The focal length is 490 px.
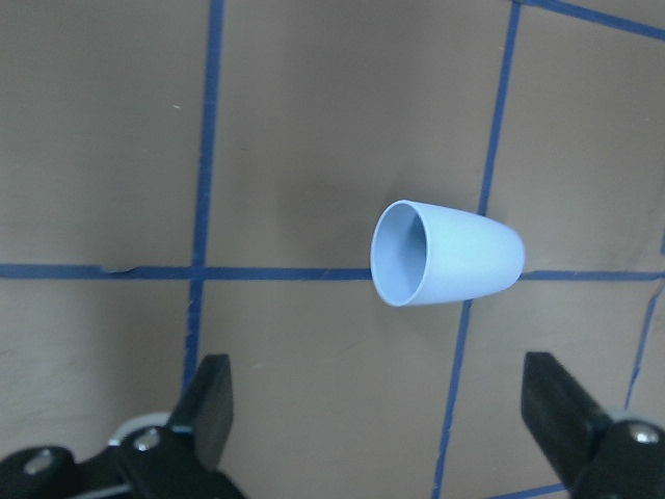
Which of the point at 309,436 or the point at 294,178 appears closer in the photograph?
the point at 294,178

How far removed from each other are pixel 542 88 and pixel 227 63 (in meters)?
0.27

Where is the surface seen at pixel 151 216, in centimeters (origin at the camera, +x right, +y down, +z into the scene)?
(-13.0, -2.1, 33.4)

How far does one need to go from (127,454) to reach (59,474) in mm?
12

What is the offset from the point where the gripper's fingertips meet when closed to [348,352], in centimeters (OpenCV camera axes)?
(-0.5, 5.0, 25.0)

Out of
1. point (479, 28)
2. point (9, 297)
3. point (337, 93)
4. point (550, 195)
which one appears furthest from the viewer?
point (550, 195)

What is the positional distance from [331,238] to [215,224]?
0.09m

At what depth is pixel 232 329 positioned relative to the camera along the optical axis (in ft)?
1.21

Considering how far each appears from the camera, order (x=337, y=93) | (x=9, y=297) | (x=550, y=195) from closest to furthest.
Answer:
1. (x=9, y=297)
2. (x=337, y=93)
3. (x=550, y=195)

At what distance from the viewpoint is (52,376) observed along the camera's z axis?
33.1 cm

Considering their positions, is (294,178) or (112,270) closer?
(112,270)

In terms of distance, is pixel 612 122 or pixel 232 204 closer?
pixel 232 204

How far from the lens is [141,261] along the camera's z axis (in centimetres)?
33.7

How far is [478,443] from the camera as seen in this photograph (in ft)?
1.58

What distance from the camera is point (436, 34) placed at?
38.3 cm

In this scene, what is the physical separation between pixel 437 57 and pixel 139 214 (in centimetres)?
25.6

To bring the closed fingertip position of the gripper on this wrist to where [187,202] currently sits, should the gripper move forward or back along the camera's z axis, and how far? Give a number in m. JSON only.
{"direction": "forward", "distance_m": 0.181}

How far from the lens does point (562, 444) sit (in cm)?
11.8

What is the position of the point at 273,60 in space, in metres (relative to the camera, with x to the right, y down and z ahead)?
(-0.047, -0.132, 0.343)

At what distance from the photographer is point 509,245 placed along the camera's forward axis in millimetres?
378

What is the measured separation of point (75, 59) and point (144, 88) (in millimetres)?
43

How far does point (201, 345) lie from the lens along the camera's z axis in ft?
1.19

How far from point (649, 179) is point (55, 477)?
55.7cm

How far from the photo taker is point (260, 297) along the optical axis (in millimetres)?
372

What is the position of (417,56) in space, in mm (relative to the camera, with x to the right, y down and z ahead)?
(60, -150, 380)

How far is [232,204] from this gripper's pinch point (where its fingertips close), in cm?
22.4

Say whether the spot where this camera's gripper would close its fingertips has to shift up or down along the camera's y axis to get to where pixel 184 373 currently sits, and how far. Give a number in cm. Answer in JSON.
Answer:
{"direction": "down", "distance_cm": 5.5}
